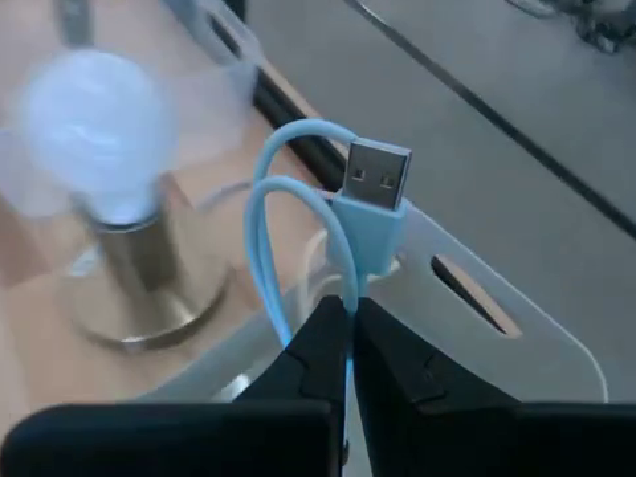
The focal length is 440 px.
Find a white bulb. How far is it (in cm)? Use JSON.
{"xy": [96, 111], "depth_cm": 15.2}
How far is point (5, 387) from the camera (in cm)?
22.9
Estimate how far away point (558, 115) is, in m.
1.811
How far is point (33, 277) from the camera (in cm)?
26.5
